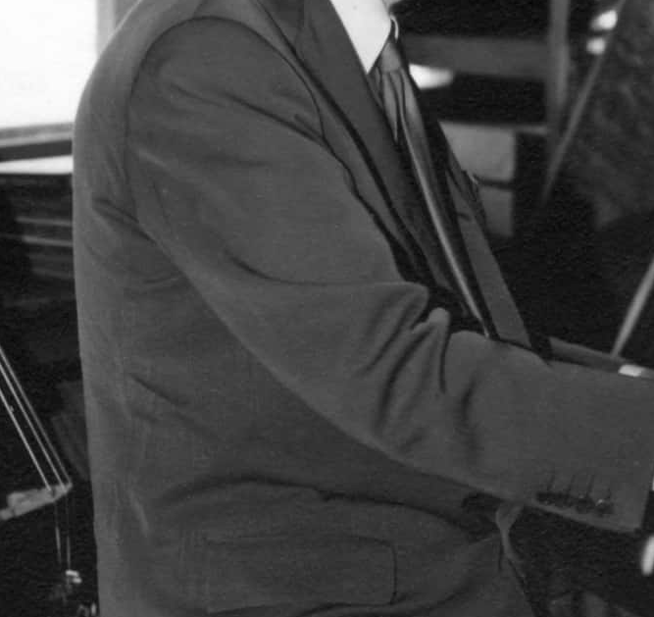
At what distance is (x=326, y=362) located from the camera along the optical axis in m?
1.85

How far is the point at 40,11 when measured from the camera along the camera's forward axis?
4382 mm

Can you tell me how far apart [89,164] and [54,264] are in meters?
1.83

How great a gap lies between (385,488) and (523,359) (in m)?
0.30

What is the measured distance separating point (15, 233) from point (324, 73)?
199 cm

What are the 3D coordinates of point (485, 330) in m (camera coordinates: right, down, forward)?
(0.18, 0.02, 2.16)

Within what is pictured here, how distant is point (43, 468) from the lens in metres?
3.05

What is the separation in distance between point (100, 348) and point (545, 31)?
4.49 metres

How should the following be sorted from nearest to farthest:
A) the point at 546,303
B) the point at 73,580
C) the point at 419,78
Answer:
1. the point at 73,580
2. the point at 546,303
3. the point at 419,78

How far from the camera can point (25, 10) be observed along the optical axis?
433 centimetres

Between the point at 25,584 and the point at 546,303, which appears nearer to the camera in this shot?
the point at 25,584

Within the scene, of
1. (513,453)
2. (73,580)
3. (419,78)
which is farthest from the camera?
(419,78)

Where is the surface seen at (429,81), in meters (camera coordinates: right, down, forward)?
(0.36, -0.79, 6.70)

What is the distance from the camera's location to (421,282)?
209cm

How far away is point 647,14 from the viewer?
5021mm

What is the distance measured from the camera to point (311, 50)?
6.66 ft

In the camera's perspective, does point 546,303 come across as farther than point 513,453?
Yes

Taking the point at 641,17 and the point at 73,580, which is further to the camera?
the point at 641,17

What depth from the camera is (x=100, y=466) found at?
2.21m

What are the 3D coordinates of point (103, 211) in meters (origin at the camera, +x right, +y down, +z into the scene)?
(-0.24, -0.10, 2.06)

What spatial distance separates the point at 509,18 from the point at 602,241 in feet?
6.50

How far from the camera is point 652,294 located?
13.0 feet

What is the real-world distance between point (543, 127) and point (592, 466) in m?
4.05
